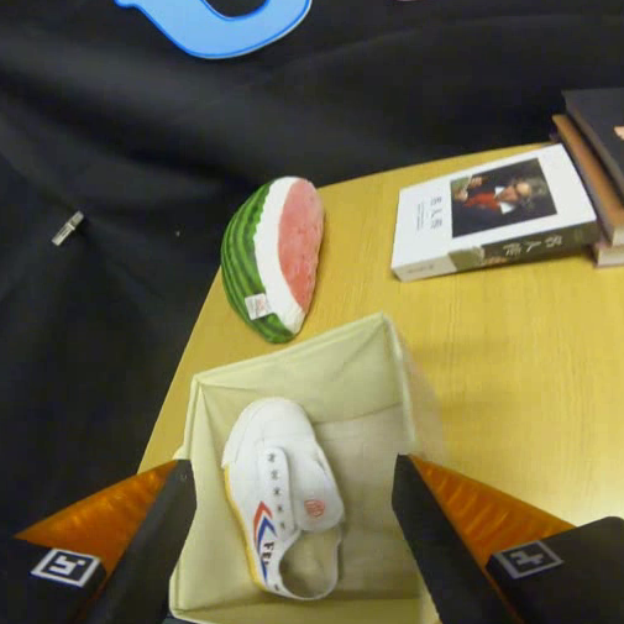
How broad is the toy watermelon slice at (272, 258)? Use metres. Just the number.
0.148
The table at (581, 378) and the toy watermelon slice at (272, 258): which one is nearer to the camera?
table
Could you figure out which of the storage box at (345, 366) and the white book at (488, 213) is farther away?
white book
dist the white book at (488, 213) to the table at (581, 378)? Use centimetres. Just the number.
25.9
